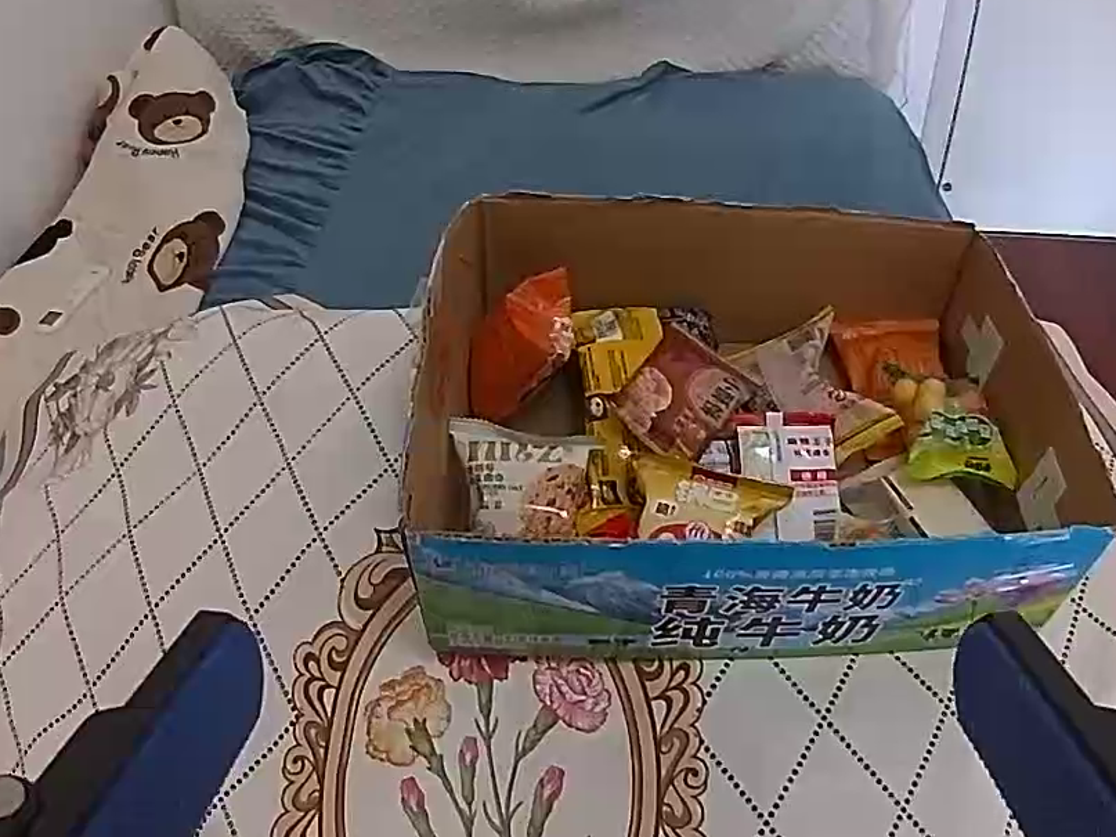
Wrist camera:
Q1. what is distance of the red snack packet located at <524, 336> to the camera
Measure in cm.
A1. Depth: 47.3 cm.

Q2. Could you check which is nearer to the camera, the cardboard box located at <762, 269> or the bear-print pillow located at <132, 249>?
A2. The cardboard box.

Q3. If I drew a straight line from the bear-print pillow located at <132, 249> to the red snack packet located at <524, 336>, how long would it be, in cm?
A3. I'd say 100.0 cm.

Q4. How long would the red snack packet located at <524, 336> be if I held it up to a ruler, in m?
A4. About 0.086 m, I think.

